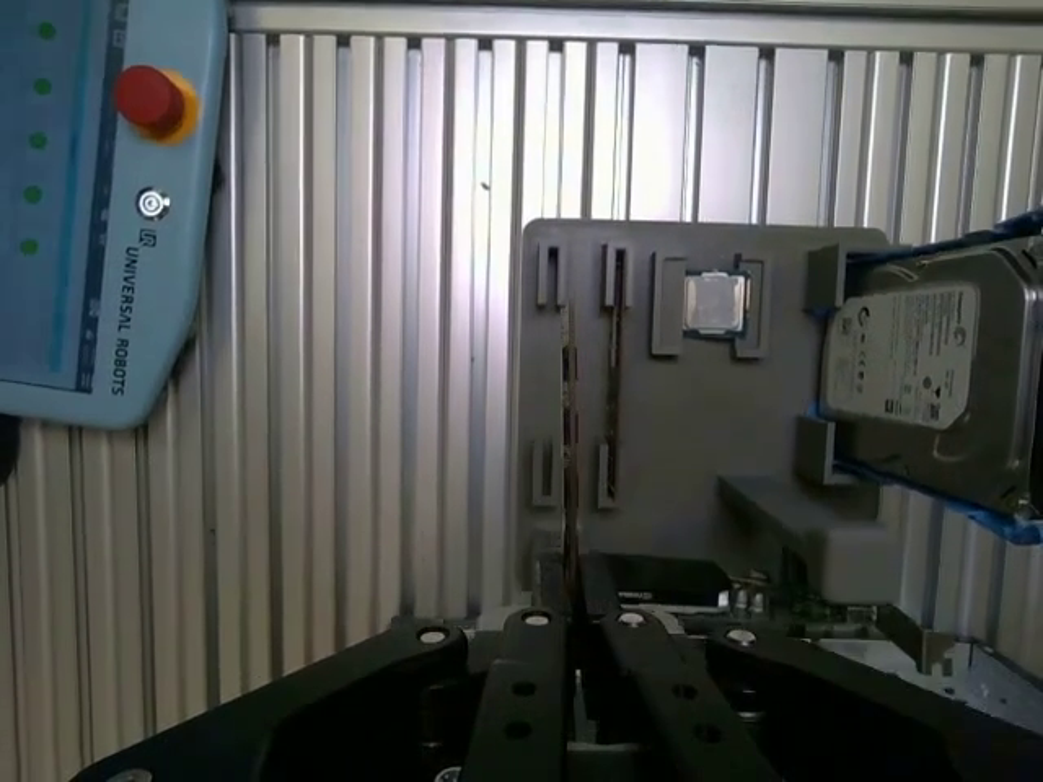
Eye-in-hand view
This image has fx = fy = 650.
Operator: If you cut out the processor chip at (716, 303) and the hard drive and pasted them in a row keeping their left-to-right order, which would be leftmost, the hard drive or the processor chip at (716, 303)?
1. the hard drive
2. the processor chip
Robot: 2
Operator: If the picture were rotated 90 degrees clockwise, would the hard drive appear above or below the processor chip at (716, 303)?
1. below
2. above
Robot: 1
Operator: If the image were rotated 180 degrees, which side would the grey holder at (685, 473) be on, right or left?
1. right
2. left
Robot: 2
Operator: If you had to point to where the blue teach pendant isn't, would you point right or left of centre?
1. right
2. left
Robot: 1
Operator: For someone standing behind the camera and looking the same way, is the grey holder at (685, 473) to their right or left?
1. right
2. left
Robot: 1
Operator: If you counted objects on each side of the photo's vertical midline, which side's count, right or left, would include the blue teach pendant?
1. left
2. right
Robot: 1
